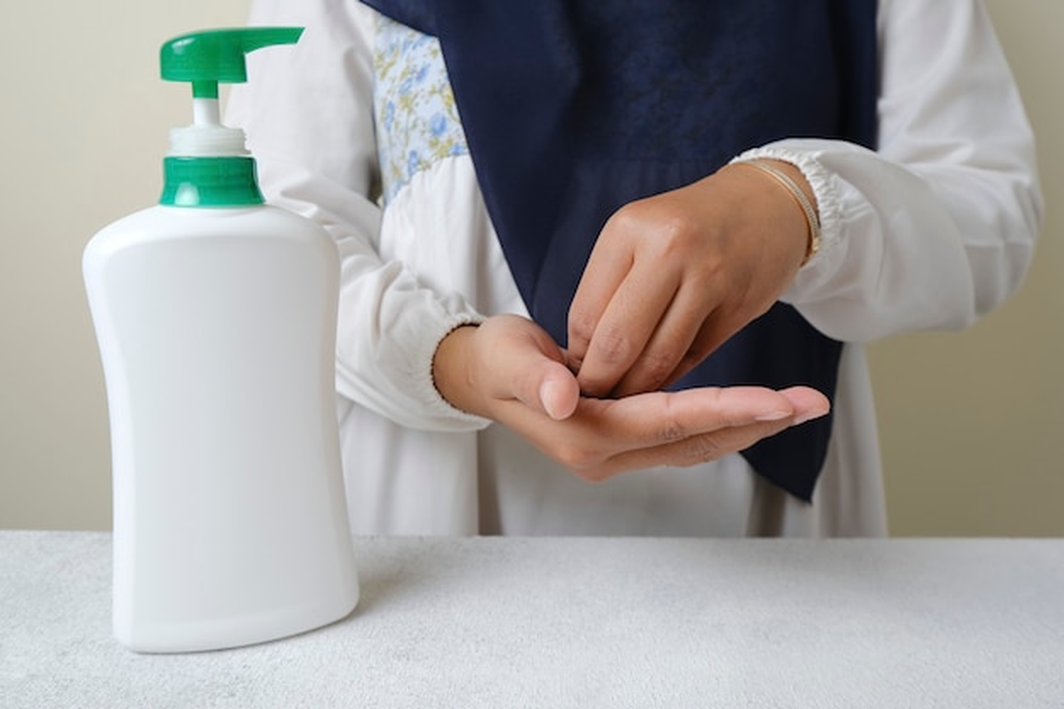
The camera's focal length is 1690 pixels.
The overall length of the green bottle collar works out to 0.03 m.
Width-wise, the liquid soap dispenser comes in at 0.09 m.
In the real scene, the green pump nozzle at pixel [206, 138] and the gold bracelet at pixel [798, 199] are separated by 0.27 m, point to point.
The estimated length of the liquid soap dispenser is 0.23 m.
